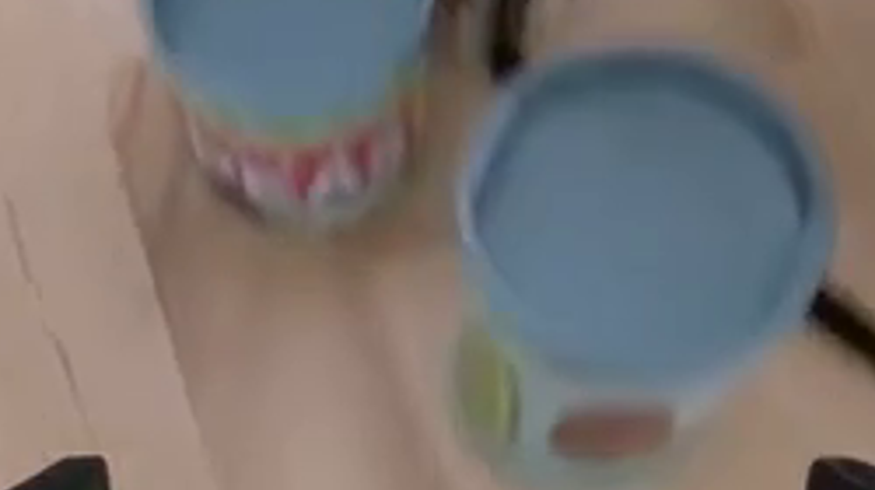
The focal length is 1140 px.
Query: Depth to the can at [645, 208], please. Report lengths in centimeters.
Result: 20.0 centimeters
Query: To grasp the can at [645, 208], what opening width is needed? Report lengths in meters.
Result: 0.059 meters
